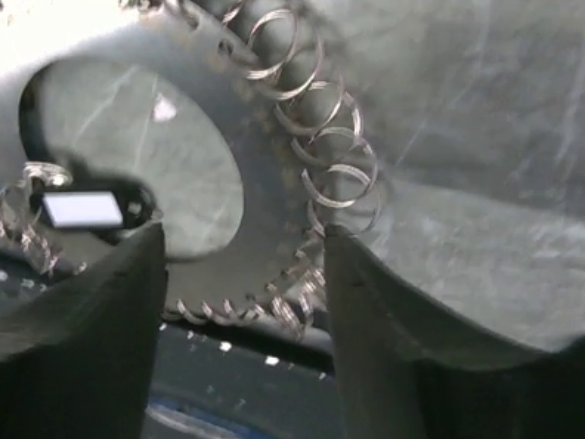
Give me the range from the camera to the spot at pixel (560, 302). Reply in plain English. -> Looks like 178 mm.
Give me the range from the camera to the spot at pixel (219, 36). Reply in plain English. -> Looks like 158 mm.
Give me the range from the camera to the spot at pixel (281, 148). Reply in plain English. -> Looks like 176 mm.
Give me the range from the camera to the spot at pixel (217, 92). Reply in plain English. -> Looks like 170 mm.
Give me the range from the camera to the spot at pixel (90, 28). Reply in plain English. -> Looks like 163 mm.
